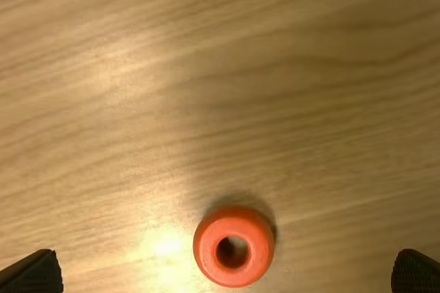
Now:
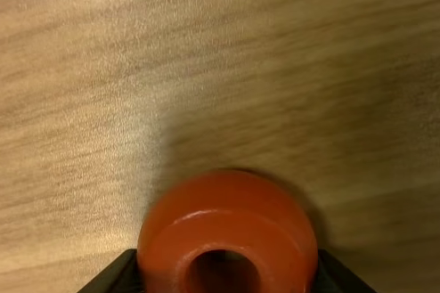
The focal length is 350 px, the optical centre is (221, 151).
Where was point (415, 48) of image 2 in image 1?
[294, 158]
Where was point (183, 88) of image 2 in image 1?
[202, 174]
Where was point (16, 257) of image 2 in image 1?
[112, 258]
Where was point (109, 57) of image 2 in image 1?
[171, 160]
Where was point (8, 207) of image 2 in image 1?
[113, 230]
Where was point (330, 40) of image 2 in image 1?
[261, 155]
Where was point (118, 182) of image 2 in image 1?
[169, 216]
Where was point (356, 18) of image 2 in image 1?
[270, 147]
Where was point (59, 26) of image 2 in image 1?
[152, 148]
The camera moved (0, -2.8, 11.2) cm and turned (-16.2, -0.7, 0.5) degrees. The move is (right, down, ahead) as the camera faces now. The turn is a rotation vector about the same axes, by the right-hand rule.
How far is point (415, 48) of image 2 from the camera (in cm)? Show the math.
Same point in image 1: (294, 158)
Lens distortion: small
Without the rotation = (294, 158) rotated by (16.2, 0.7, -0.5) degrees = (301, 56)
Parallax in x = 301 - 415 = -114 px
Pixels from centre = 301 - 221 = 80 px
Depth = (focal length * move right - pixels from centre * move ahead) / parallax = (350 * 0 - 80 * 11.2) / (-114) = (0 - 896) / (-114) = -896 / (-114) = 7.9 cm
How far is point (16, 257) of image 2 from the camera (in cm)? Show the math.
Same point in image 1: (112, 258)
Lens distortion: small
Without the rotation = (112, 258) rotated by (16.2, 0.7, -0.5) degrees = (122, 157)
Parallax in x = 122 - 16 = 106 px
Pixels from centre = 122 - 221 = -99 px
Depth = (focal length * move right - pixels from centre * move ahead) / parallax = (350 * 0 - (-99) * 11.2) / 106 = (0 - (-1108.8)) / 106 = 1108.8 / 106 = 10.5 cm
